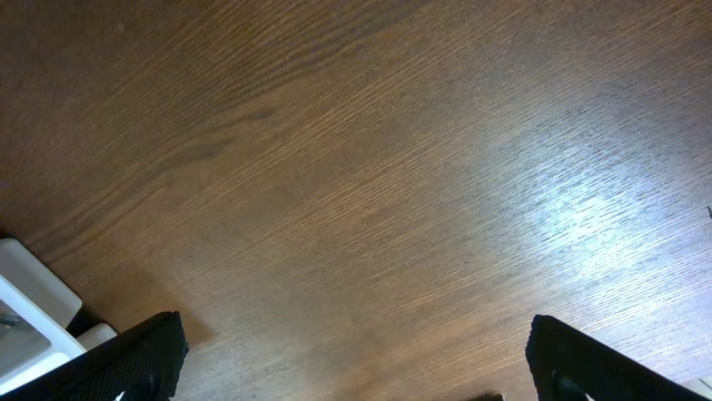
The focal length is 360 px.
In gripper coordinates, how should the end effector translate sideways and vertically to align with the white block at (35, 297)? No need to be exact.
To line the gripper up with the white block at (35, 297) in its own frame, it should move 253 millimeters to the left and 118 millimeters down.
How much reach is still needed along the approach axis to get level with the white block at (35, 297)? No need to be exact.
Projected onto the approach axis, the distance from the fingertips to the white block at (35, 297) comes to 152 millimeters.
